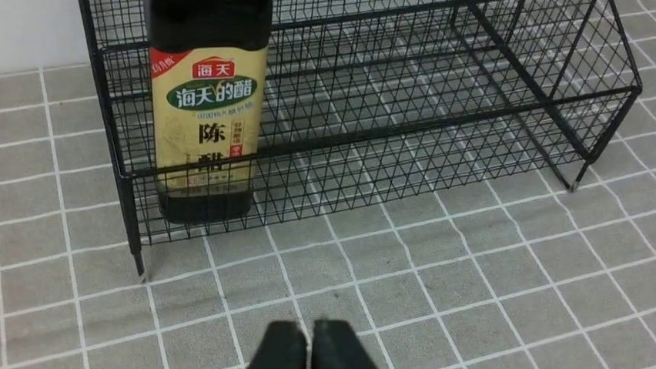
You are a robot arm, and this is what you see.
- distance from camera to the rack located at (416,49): 67.7cm.
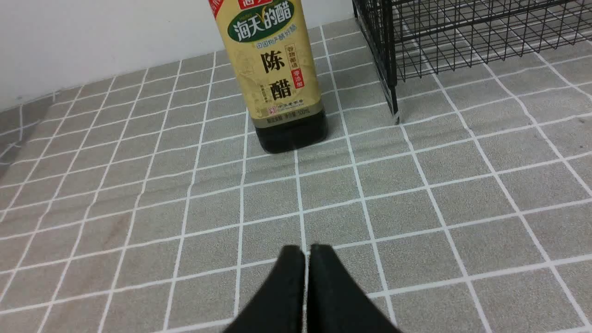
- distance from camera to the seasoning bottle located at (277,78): 33.5cm.
